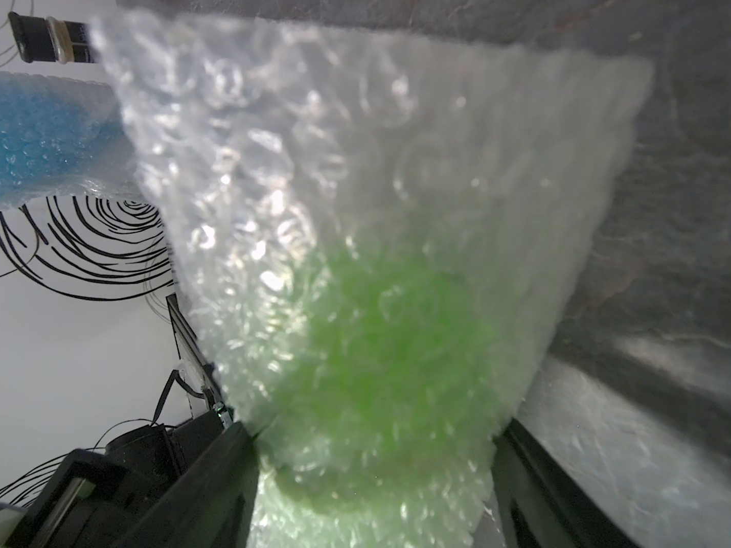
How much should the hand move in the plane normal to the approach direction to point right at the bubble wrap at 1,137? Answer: Go 25.7 cm to the left and 4.2 cm up.
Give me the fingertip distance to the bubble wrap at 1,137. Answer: The gap is 31.3 cm.
